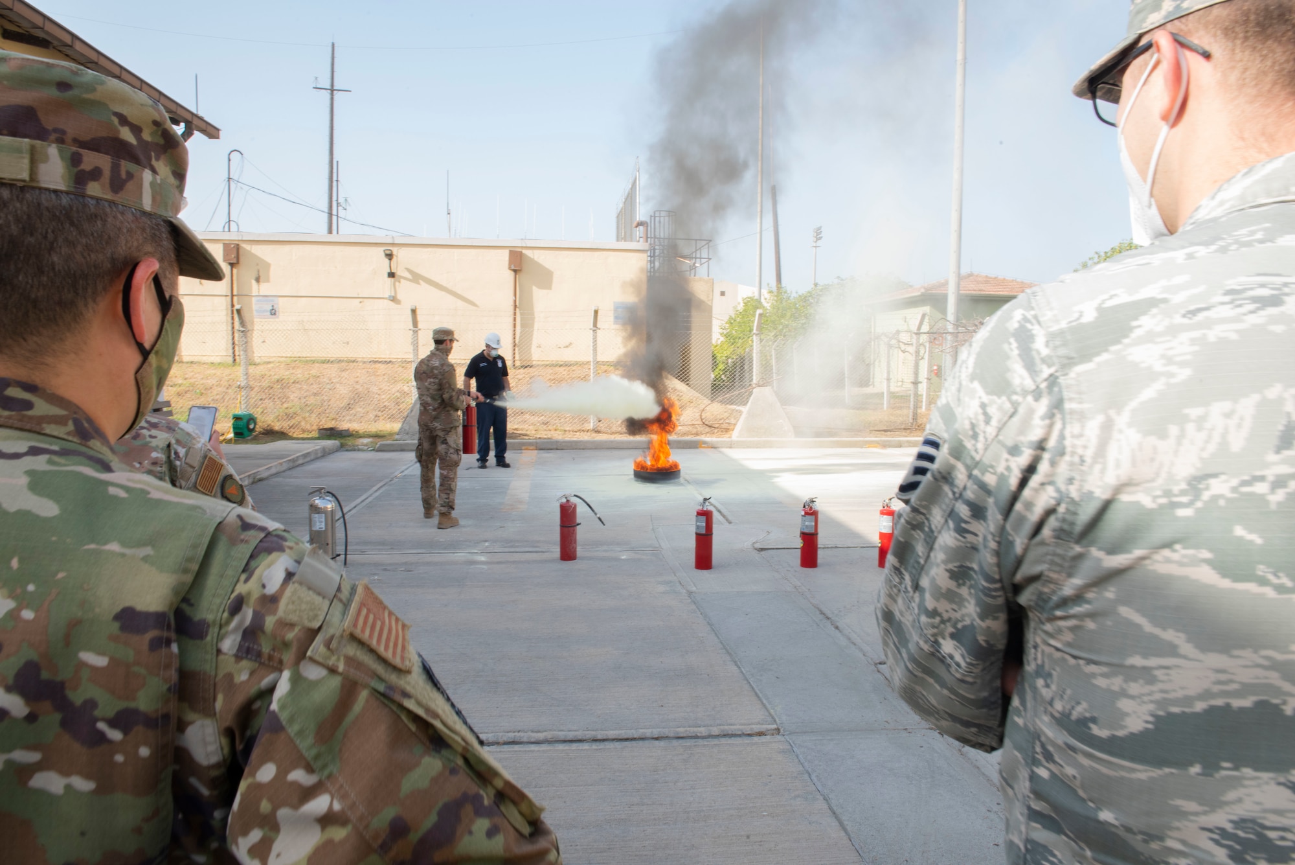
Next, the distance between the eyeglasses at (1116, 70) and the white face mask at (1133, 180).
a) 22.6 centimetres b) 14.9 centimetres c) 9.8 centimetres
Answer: c
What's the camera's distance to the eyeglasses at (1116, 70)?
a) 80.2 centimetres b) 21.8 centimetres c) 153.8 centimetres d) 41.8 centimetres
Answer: a
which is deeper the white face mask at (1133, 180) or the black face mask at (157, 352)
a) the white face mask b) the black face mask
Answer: a
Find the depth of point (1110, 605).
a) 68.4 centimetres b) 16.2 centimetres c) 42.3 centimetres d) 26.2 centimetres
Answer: a
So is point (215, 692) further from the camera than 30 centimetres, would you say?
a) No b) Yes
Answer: b
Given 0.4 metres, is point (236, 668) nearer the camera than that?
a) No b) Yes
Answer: a
